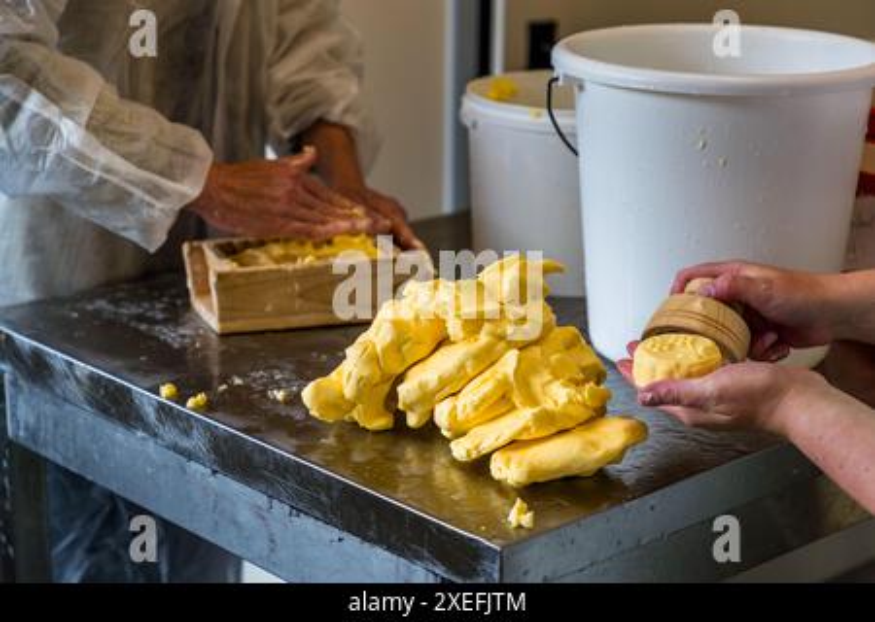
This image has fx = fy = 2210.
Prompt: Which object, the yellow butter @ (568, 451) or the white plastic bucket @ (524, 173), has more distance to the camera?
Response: the white plastic bucket

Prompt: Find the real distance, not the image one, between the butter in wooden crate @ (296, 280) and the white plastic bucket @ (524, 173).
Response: 0.32 meters

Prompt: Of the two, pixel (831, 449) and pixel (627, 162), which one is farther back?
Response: pixel (627, 162)

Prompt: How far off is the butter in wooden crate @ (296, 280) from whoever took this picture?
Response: 2.43 meters

